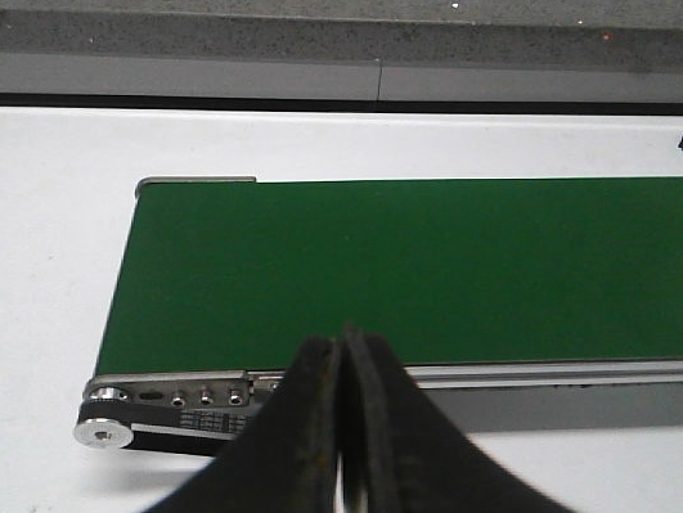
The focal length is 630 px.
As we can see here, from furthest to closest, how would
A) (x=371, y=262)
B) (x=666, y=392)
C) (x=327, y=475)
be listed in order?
(x=666, y=392), (x=371, y=262), (x=327, y=475)

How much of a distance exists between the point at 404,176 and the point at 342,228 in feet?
0.541

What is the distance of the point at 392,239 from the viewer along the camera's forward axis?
400 millimetres

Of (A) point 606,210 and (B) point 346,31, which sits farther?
(B) point 346,31

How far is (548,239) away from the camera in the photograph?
0.405m

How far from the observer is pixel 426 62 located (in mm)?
578

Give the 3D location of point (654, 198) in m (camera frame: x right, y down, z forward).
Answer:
(0.214, -0.040, 0.438)

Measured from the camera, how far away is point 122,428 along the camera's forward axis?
0.308m

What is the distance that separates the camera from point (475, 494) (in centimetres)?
6.4

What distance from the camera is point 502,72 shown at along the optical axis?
58.9 centimetres

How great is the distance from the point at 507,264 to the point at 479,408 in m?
0.092

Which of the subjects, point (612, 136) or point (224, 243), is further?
point (612, 136)

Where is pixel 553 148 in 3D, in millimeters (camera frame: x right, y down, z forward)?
(197, -100, 589)

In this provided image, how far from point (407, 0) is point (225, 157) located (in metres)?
0.219

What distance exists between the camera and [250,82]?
58.9 cm

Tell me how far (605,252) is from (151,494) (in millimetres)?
303

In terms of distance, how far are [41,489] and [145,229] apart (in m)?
0.155

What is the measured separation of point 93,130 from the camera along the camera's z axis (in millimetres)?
572

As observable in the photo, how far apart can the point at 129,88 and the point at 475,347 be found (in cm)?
41.9

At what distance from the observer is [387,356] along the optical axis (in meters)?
0.100

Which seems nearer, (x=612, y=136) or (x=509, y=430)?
(x=509, y=430)

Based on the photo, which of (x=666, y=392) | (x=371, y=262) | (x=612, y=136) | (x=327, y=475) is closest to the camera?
(x=327, y=475)

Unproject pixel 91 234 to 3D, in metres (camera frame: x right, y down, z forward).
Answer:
(-0.190, -0.017, 0.483)
